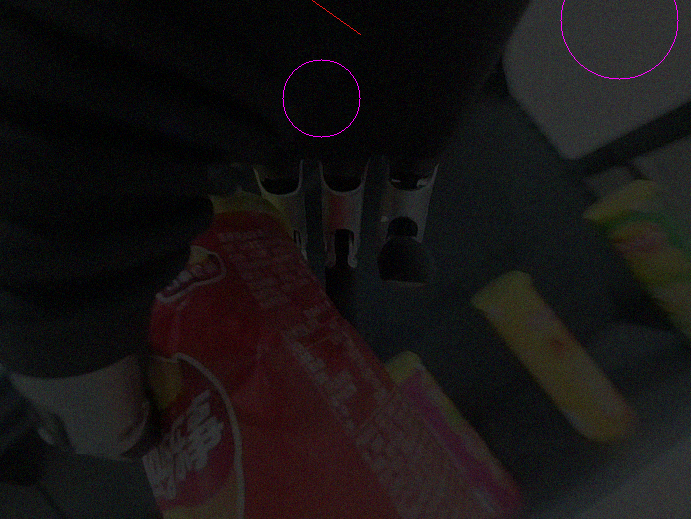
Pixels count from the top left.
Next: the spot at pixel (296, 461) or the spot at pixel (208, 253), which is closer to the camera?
The spot at pixel (296, 461).
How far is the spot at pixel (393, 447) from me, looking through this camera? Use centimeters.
~8.9 centimetres.
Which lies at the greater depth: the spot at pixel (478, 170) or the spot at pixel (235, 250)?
The spot at pixel (478, 170).
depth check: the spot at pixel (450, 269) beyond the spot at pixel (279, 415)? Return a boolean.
True
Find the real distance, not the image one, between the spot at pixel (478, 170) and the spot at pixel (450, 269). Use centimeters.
~15.4 centimetres.
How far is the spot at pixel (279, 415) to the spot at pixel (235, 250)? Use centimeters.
~5.2 centimetres.
